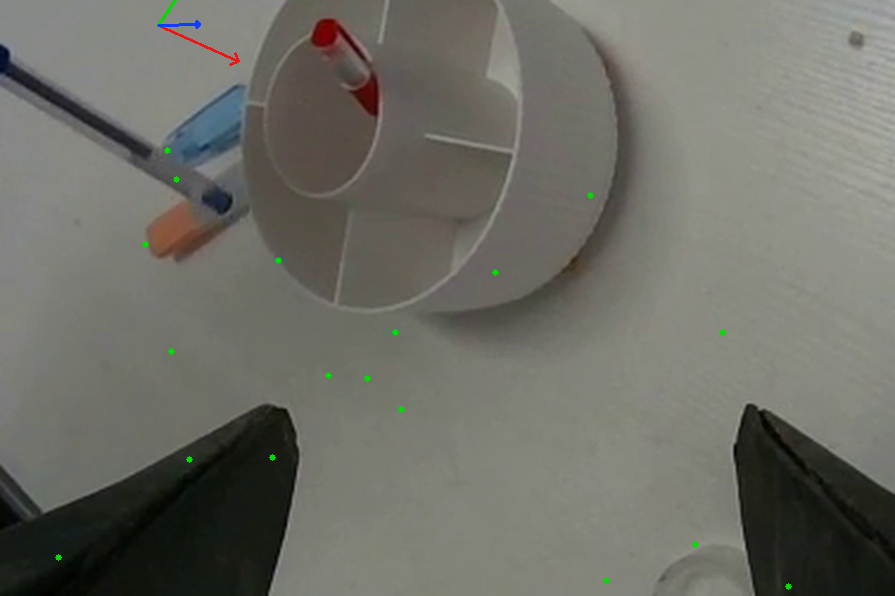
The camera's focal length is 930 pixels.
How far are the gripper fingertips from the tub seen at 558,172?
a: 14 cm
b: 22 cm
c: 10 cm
b
